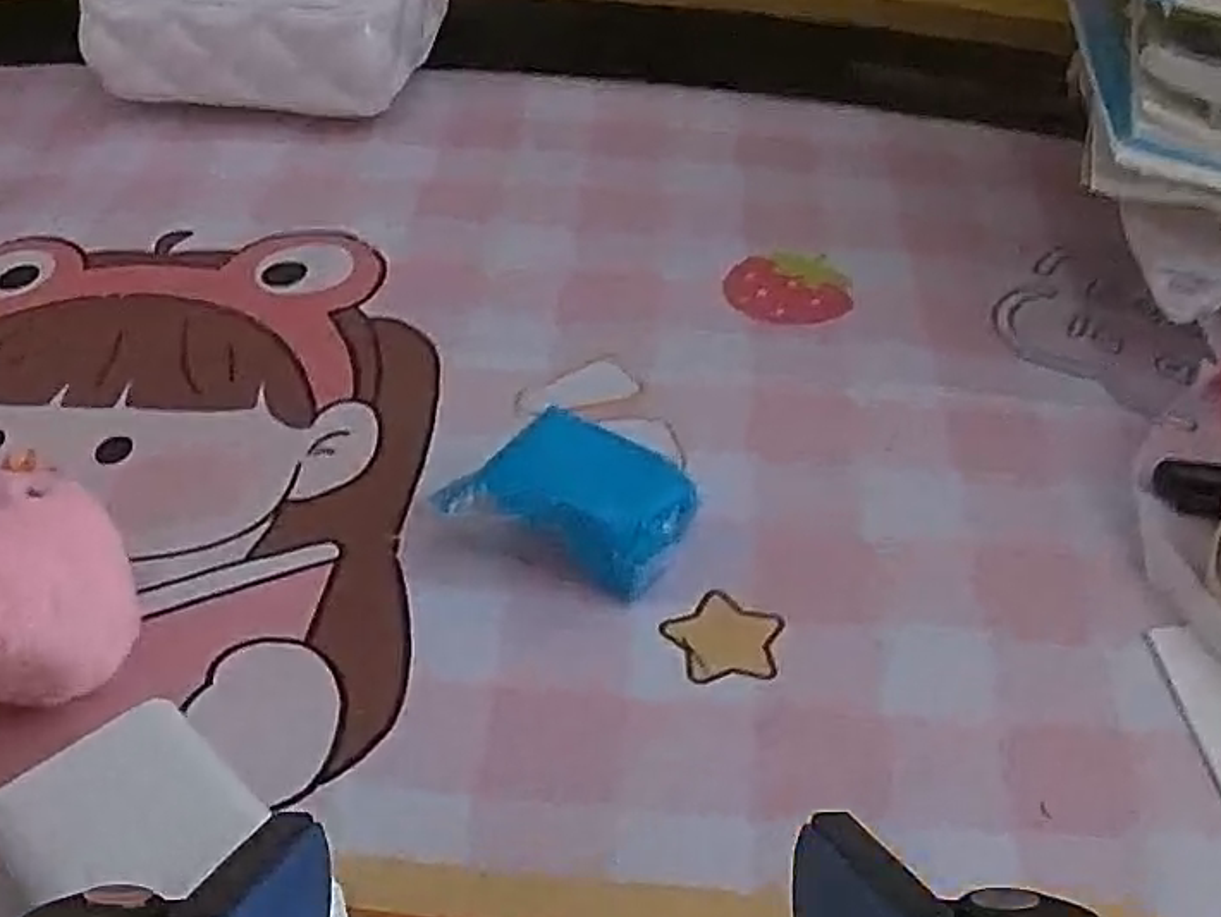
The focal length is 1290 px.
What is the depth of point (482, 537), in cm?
28.5
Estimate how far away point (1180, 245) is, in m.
0.311
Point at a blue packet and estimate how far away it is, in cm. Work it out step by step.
Position in the image: (576, 511)
Edge pixels: (495, 454), (676, 543)
Span in the image = √((676 − 495)² + (543 − 454)²) = 202 px
Physical span ≈ 4.2 cm
Distance = focal length × physical span / span in the image = 1290 × 4.2 / 202 = 26.8 cm
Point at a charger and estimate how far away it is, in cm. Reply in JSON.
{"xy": [129, 819], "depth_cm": 19.8}
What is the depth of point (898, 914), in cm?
9.6
